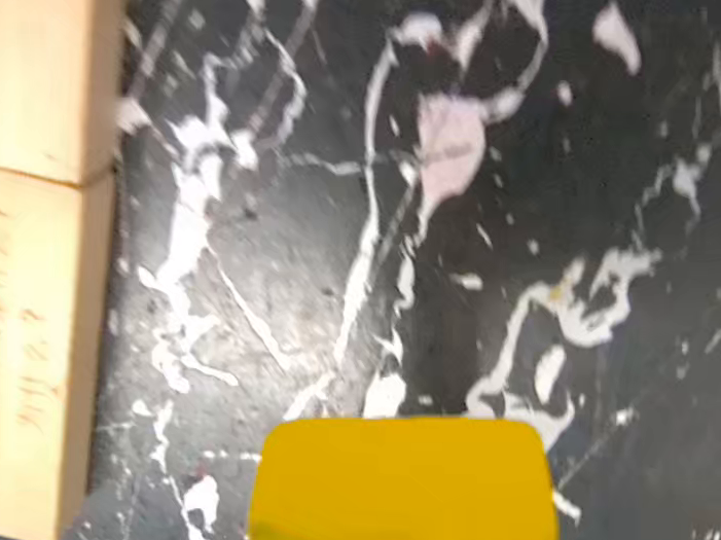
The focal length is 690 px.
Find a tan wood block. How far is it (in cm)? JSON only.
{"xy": [28, 234], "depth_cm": 12.5}
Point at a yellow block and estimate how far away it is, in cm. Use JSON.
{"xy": [405, 534], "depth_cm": 6.8}
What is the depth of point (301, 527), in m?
0.068
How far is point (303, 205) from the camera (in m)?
0.136
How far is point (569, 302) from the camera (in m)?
0.140
